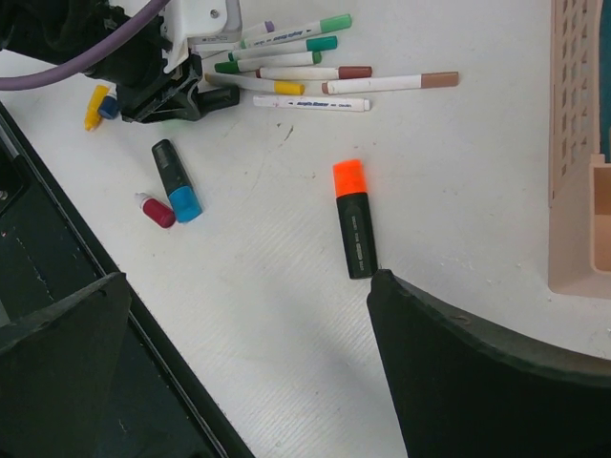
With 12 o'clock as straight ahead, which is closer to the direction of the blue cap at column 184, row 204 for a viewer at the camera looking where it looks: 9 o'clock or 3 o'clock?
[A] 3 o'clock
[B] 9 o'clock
[B] 9 o'clock
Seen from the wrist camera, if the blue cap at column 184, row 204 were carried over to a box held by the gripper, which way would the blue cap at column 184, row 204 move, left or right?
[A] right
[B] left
[A] right
